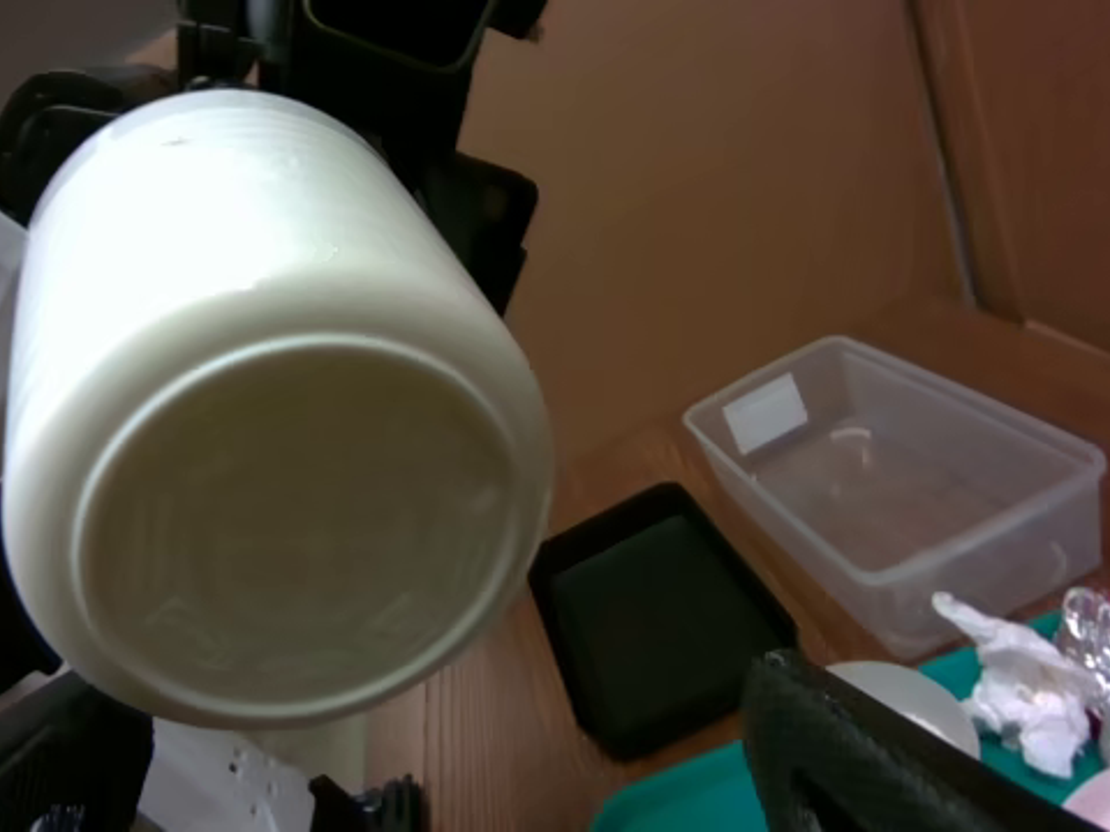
Suppose a half-photo thumbnail must include the white cup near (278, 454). Which half, left or right, should it show?
Left.

Would the white cup survive a crop that discards the right half of the image?
Yes.

